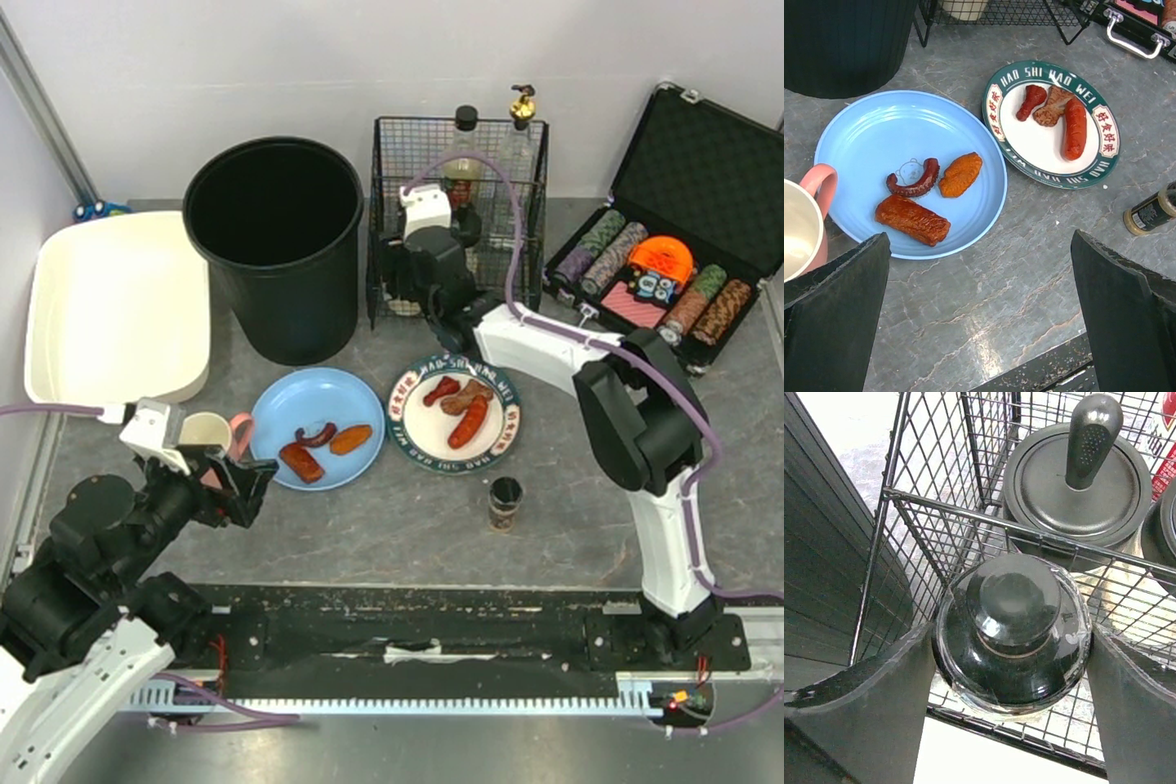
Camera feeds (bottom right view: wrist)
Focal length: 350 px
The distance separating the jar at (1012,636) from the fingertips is 56 mm.
